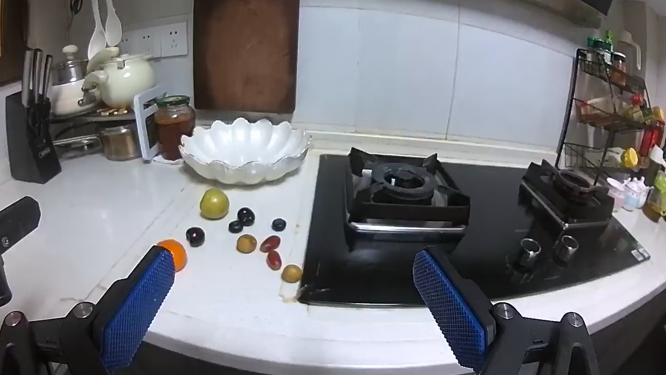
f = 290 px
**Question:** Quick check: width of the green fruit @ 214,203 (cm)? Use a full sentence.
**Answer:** For the green fruit @ 214,203, the width is 4.6 cm.

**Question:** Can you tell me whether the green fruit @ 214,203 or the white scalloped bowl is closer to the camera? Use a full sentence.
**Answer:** Between the green fruit @ 214,203 and the white scalloped bowl, the one that comes first in depth is the green fruit.

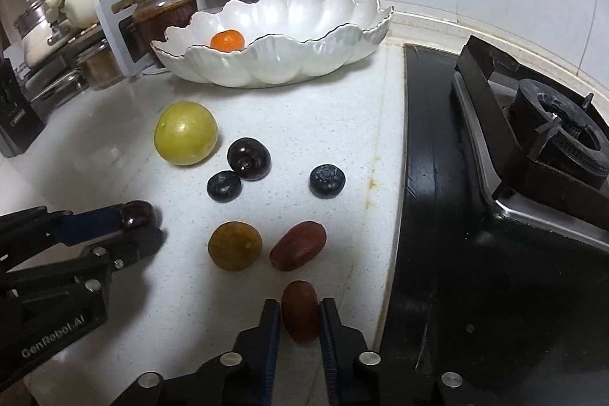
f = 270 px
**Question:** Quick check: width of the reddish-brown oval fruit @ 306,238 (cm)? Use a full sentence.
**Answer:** For the reddish-brown oval fruit @ 306,238, the width is 1.8 cm.

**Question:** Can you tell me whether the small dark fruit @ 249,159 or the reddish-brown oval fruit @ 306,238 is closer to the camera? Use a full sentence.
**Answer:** Between the small dark fruit @ 249,159 and the reddish-brown oval fruit @ 306,238, the one that comes first in depth is the reddish-brown oval fruit.

